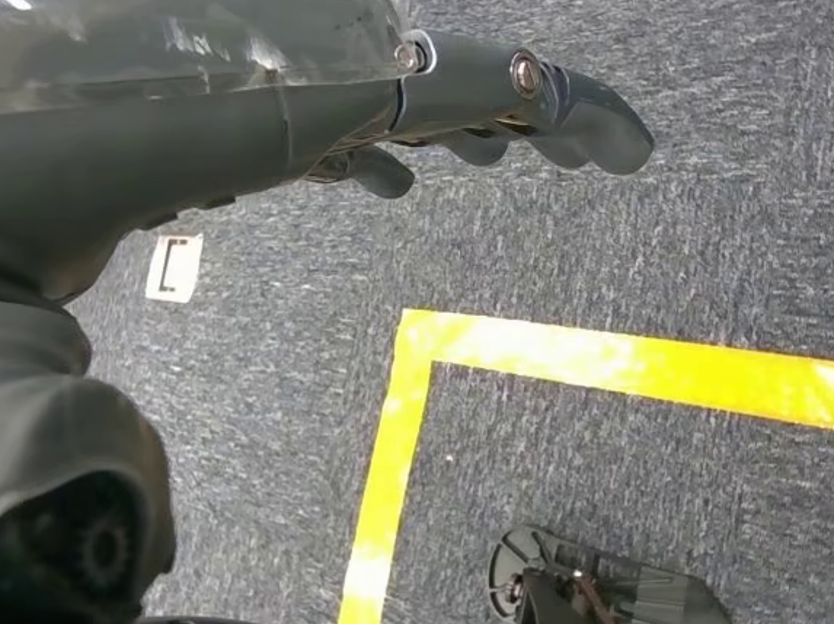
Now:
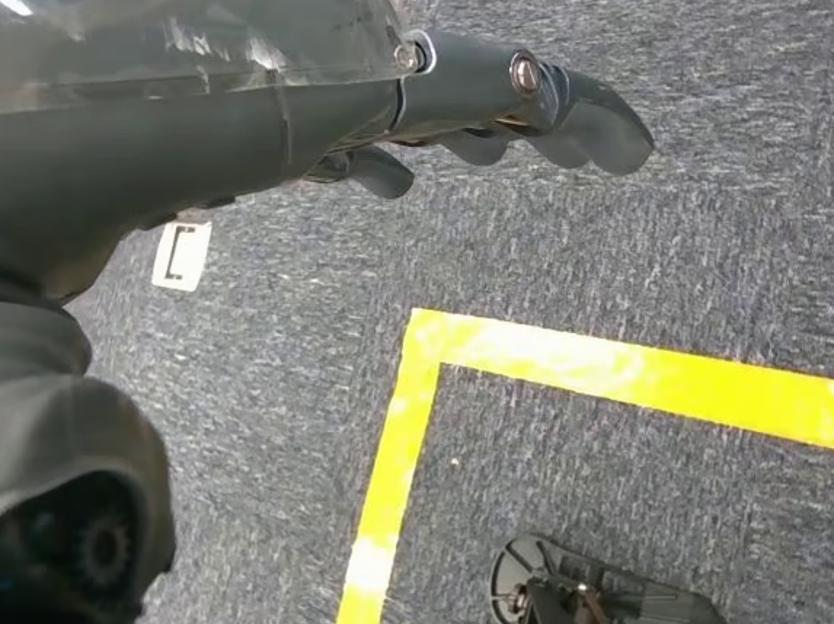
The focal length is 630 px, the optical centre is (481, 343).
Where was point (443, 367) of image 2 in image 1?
[434, 365]
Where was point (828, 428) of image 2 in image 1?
[813, 406]
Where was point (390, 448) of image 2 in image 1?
[386, 448]
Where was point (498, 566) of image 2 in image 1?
[495, 559]
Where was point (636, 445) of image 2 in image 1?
[627, 433]
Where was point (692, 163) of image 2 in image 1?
[670, 154]
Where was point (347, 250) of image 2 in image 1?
[337, 255]
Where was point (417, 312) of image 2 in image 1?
[407, 312]
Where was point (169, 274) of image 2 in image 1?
[162, 286]
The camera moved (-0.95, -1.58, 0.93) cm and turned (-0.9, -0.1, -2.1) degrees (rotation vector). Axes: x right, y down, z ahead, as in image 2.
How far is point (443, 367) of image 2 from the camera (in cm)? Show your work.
Same point in image 1: (434, 365)
Lens distortion: small
Corrected for the turn = (434, 365) rotated by (0.9, 0.1, 2.1) degrees = (435, 353)
Shift in y = 353 − 367 = -14 px
Pixels from centre = 353 − 343 = 10 px
Depth = (focal length × move down − pixels from centre × move ahead) ÷ shift = (630 × (-1.58) − 10 × 0.93) ÷ (-14) = (-995.4 − 9.3) ÷ (-14) = -1004.7 ÷ (-14) = 71.8 cm
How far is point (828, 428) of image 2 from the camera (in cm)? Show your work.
Same point in image 1: (813, 406)
Lens distortion: small
Corrected for the turn = (813, 406) rotated by (0.9, 0.1, 2.1) degrees = (812, 408)
Shift in y = 408 − 428 = -20 px
Pixels from centre = 408 − 343 = 65 px
Depth = (focal length × move down − pixels from centre × move ahead) ÷ shift = (630 × (-1.58) − 65 × 0.93) ÷ (-20) = (-995.4 − 60.45) ÷ (-20) = -1055.85 ÷ (-20) = 52.8 cm
